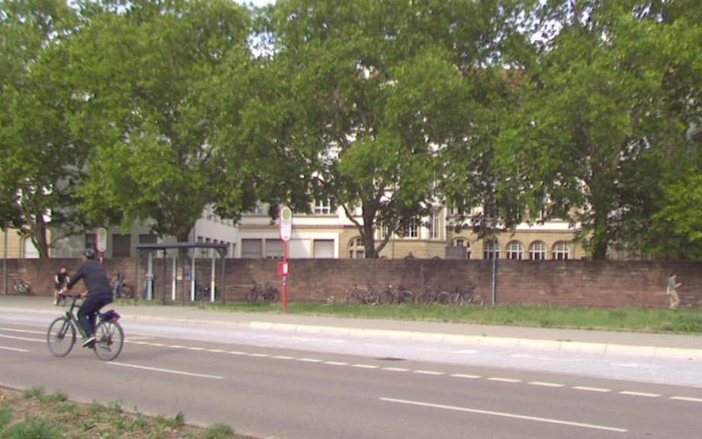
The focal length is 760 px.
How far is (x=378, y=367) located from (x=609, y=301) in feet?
78.8

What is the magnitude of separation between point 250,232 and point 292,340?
52135mm

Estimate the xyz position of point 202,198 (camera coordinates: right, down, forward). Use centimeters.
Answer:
(-728, -98, 3781)

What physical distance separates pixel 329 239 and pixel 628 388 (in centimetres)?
5997

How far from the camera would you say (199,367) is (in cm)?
1313

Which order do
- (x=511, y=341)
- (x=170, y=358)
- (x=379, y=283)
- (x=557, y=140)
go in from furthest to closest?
(x=379, y=283) → (x=557, y=140) → (x=511, y=341) → (x=170, y=358)

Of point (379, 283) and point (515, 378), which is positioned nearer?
point (515, 378)

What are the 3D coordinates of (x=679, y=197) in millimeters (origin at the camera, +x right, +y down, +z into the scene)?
(13525, -870, 30972)

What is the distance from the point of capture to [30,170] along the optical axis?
37.4 metres

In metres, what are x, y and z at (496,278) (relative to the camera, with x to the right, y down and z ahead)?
(6.99, 2.76, 36.21)

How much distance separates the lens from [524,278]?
3585cm

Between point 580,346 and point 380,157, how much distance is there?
17.3 m

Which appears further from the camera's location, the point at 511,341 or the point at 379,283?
the point at 379,283

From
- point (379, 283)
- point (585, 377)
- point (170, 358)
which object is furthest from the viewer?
point (379, 283)

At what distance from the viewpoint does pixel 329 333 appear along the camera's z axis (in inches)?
800

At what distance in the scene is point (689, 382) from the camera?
11.7 meters

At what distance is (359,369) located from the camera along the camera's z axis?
44.3ft

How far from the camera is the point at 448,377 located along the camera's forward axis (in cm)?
1226

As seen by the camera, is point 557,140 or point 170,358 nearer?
point 170,358

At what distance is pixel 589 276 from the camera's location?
1386 inches

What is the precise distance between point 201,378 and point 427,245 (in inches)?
2182

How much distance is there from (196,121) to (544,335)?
2293 cm

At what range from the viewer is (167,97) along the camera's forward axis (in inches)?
1464
